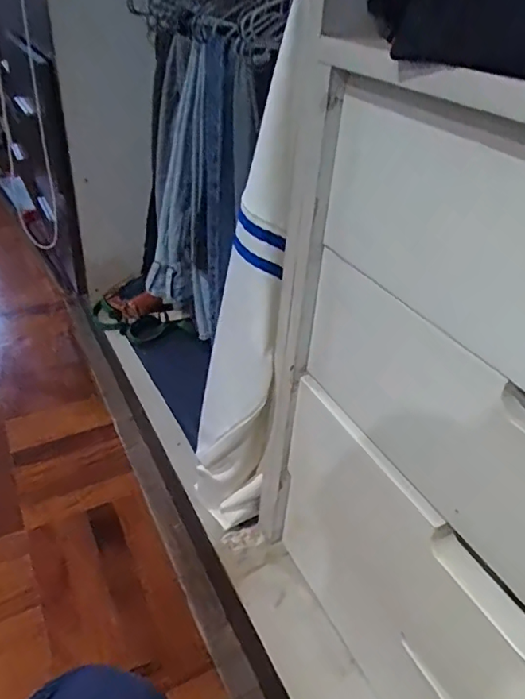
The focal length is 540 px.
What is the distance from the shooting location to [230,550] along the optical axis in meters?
0.765

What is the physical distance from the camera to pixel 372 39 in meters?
0.416

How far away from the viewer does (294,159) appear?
1.613 ft

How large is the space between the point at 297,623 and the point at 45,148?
3.204ft

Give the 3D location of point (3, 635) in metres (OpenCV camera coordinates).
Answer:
(-0.382, 0.423, 0.800)

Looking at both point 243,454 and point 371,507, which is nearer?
point 371,507

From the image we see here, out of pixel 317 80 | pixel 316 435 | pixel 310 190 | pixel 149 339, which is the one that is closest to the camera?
pixel 317 80

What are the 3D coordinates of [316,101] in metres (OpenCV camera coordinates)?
(0.044, -0.204, 0.445)

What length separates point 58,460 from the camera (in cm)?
108.7

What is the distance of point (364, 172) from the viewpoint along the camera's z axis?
44.9cm

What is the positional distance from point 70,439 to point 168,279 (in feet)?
1.390

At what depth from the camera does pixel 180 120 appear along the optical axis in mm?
861

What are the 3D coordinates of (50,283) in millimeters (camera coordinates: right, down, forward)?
(-622, -193, 1592)

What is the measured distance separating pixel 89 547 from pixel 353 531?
1.599ft

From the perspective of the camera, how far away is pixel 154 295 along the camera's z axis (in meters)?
1.041

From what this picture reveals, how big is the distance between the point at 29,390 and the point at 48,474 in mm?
290

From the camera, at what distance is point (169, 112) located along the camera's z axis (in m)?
0.872

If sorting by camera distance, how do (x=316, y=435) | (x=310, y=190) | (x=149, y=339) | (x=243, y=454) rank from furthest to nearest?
(x=149, y=339) > (x=243, y=454) > (x=316, y=435) > (x=310, y=190)

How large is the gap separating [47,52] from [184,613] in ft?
3.476

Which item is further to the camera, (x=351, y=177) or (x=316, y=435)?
(x=316, y=435)

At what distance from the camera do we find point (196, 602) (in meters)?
0.823

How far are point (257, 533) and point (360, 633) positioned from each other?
198 mm
